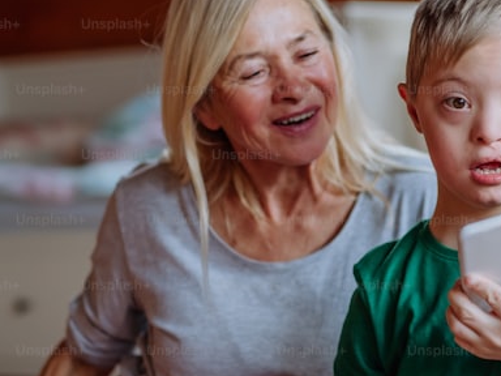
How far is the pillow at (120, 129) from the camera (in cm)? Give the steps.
Opposite edges: (85, 144), (165, 144)
Real span ≈ 22.4 cm
Span in the image = 165 - 85 = 80 px
Focal length ≈ 1340 px
Depth = focal length * real span / span in the image = 1340 * 22.4 / 80 = 375.2 cm
